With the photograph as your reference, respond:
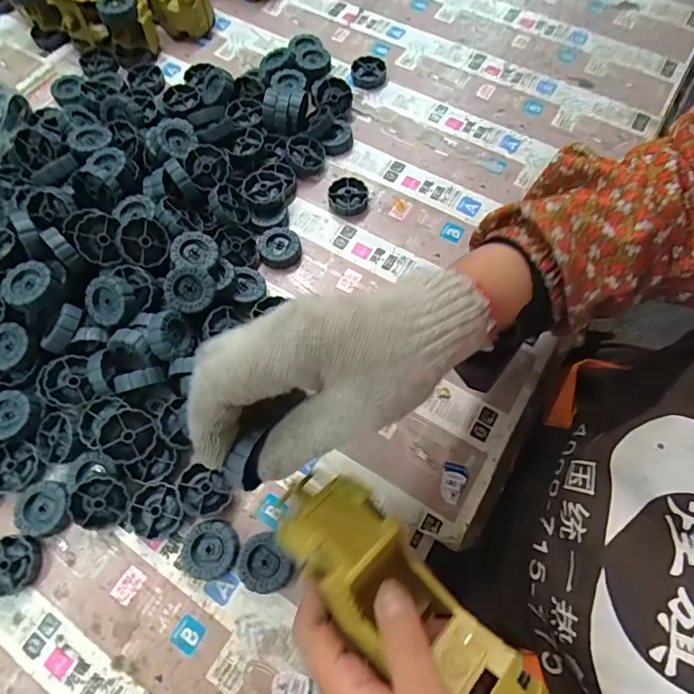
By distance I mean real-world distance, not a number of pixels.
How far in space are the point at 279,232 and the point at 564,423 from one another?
12.02 inches

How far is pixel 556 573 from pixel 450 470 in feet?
0.31

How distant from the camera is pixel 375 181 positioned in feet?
1.52

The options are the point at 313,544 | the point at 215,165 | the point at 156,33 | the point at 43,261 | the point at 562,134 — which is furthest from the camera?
the point at 156,33

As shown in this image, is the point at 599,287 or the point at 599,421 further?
the point at 599,421

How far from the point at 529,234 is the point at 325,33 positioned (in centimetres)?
43.5

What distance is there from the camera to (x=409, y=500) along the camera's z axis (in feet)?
1.14

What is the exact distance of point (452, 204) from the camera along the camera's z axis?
451 mm

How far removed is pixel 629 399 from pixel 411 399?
9.67 inches

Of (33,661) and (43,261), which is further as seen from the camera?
(43,261)

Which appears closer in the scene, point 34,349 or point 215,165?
point 34,349

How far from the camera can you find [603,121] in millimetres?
477

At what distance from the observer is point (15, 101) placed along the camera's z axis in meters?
0.47

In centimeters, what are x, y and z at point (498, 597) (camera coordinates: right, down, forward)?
(11.8, 19.4, 35.9)

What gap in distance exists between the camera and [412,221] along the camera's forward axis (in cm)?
44.5

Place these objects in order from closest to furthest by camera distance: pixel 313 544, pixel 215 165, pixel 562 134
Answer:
pixel 313 544 < pixel 215 165 < pixel 562 134

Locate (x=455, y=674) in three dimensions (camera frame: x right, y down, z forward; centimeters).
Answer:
(5.5, 16.5, 23.4)

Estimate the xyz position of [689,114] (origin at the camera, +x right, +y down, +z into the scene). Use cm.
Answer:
(20.4, -13.9, 27.6)

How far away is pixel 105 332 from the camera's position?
0.36 m

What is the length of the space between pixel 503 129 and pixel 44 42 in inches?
21.36

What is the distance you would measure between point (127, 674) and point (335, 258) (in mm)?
352

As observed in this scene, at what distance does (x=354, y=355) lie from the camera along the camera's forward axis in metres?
0.22

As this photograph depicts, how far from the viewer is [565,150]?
297mm
